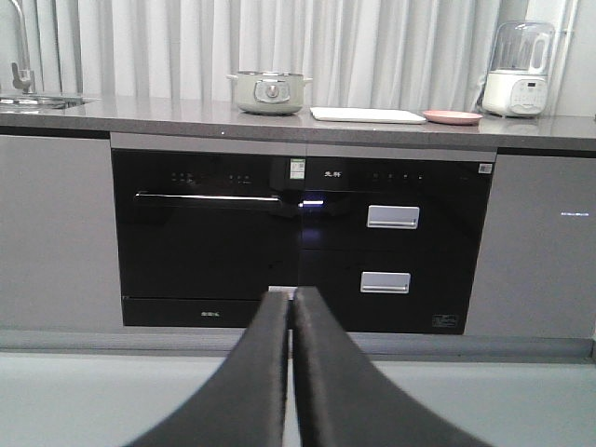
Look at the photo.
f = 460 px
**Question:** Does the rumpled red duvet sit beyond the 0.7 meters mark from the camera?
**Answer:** This photo doesn't show any rumpled red duvet.

**Question:** I need to know: is the spot at pixel (x=460, y=20) over 3 meters from the camera?
**Answer:** No.

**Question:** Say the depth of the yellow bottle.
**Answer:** This image doesn't seem to have a yellow bottle in it.

**Question:** i need the depth for the lidded pale-green pot
**Answer:** About 1.5 meters.

**Question:** How far would I have to move to get from the spot at pixel (x=123, y=297) to the spot at pixel (x=143, y=348) in a straight line?
**Answer:** About 0.2 meters.

